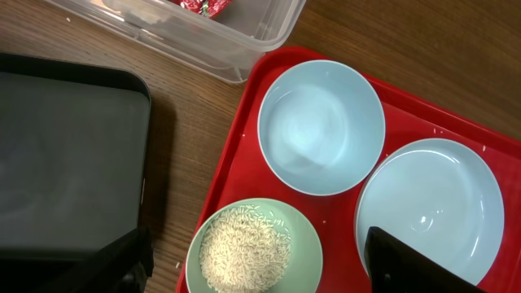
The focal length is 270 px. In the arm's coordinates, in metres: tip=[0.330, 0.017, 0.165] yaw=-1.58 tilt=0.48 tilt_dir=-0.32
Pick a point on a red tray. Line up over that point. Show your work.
Red tray: at (417, 120)
Going straight down, the gripper lands at: (232, 180)
Error right in the image ≈ 0.209 m
Error up in the image ≈ 0.067 m
Image right, in the arm's axes = (cos(yaw), sin(yaw)) = (cos(-1.58), sin(-1.58)) = (-0.009, -1.000)
Image up, in the arm's axes = (-sin(yaw), cos(yaw)) = (1.000, -0.009)
Move = error right × image right + error up × image up = 0.209 × (-0.009, -1.000) + 0.067 × (1.000, -0.009) = (0.065, -0.210) m
Goal = tip + move = (0.330, 0.017) + (0.065, -0.210) = (0.395, -0.193) m
Length of the move = √(0.065² + (-0.210)²) = 0.220 m
Lined up already (within 0.02 m)? 0.220 ≥ 0.02, so no
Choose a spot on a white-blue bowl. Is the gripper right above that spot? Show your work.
White-blue bowl: at (321, 125)
Going straight down, the gripper lands at: (232, 180)
Error right in the image ≈ 0.092 m
Error up in the image ≈ 0.058 m
Image right, in the arm's axes = (cos(yaw), sin(yaw)) = (cos(-1.58), sin(-1.58)) = (-0.009, -1.000)
Image up, in the arm's axes = (-sin(yaw), cos(yaw)) = (1.000, -0.009)
Move = error right × image right + error up × image up = 0.092 × (-0.009, -1.000) + 0.058 × (1.000, -0.009) = (0.057, -0.093) m
Goal = tip + move = (0.330, 0.017) + (0.057, -0.093) = (0.387, -0.076) m
Length of the move = √(0.057² + (-0.093)²) = 0.109 m
Lined up (within 0.02 m)? 0.109 ≥ 0.02, so no
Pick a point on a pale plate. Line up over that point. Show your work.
Pale plate: at (431, 199)
Going straight down, the gripper lands at: (232, 180)
Error right in the image ≈ 0.232 m
Error up in the image ≈ -0.024 m
Image right, in the arm's axes = (cos(yaw), sin(yaw)) = (cos(-1.58), sin(-1.58)) = (-0.009, -1.000)
Image up, in the arm's axes = (-sin(yaw), cos(yaw)) = (1.000, -0.009)
Move = error right × image right + error up × image up = 0.232 × (-0.009, -1.000) + (-0.024) × (1.000, -0.009) = (-0.026, -0.232) m
Goal = tip + move = (0.330, 0.017) + (-0.026, -0.232) = (0.304, -0.215) m
Length of the move = √((-0.026)² + (-0.232)²) = 0.233 m
Lined up already (within 0.02 m)? 0.233 ≥ 0.02, so no
